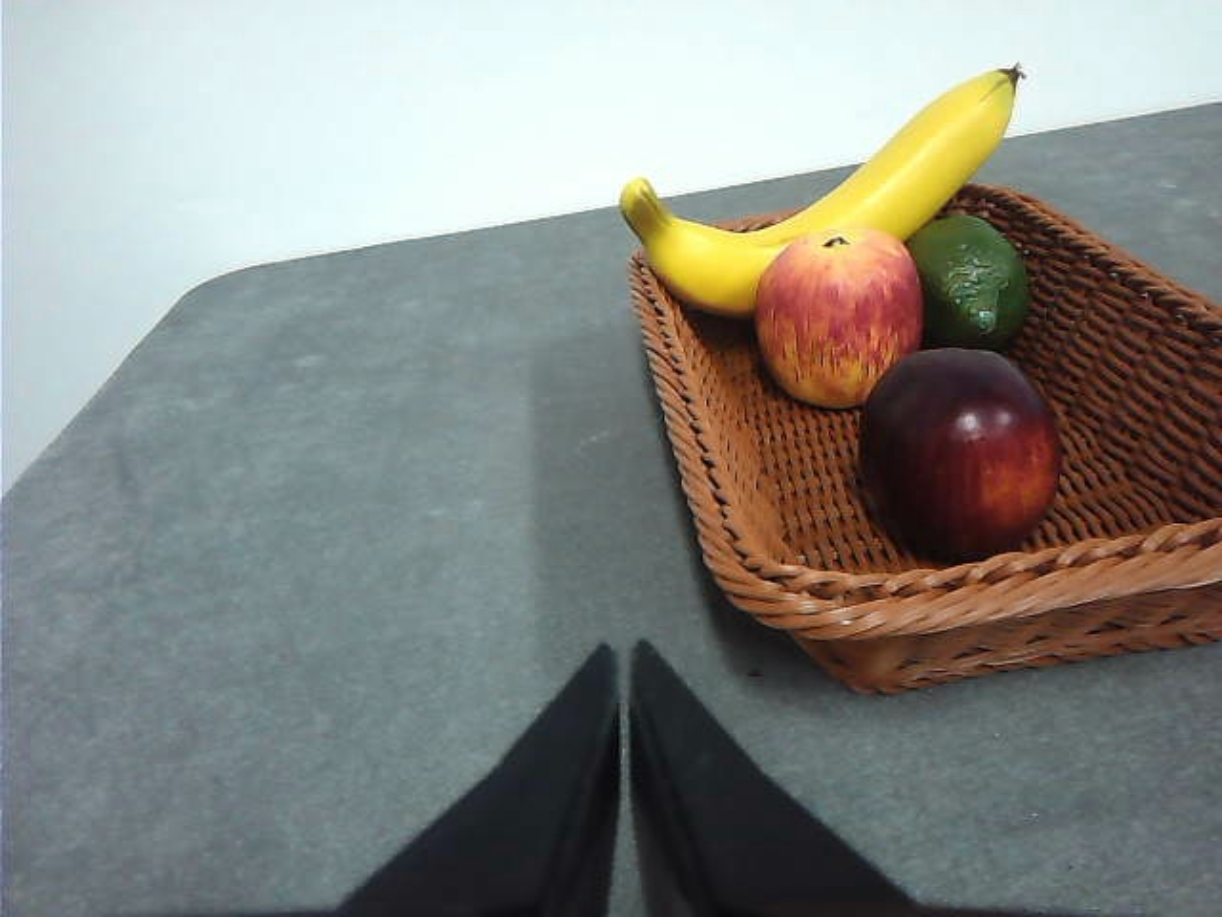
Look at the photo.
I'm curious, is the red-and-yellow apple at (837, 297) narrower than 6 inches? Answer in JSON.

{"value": true}

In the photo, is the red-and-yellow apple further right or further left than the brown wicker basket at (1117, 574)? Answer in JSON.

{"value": "left"}

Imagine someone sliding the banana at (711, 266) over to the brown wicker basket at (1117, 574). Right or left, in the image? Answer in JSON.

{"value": "right"}

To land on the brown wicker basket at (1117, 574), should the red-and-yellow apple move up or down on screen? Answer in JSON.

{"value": "down"}

